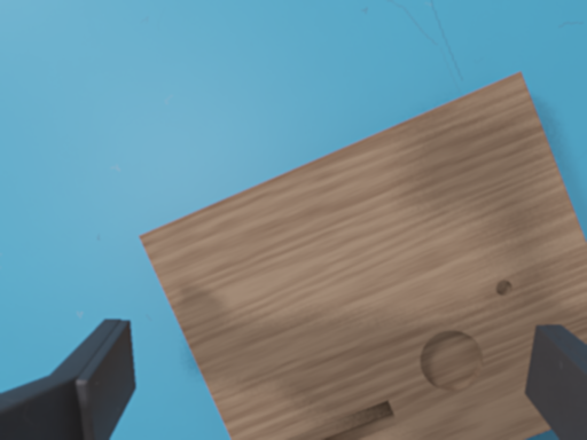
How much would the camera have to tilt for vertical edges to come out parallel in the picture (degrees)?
84°
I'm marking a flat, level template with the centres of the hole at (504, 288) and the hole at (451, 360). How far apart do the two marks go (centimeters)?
2.8cm
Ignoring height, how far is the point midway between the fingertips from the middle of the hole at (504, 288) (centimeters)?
5.5cm
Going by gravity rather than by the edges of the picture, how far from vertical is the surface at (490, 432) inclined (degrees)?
90°
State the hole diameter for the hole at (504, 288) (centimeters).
0.5cm
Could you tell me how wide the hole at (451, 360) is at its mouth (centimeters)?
2.0cm
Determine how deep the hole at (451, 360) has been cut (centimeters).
0.3cm
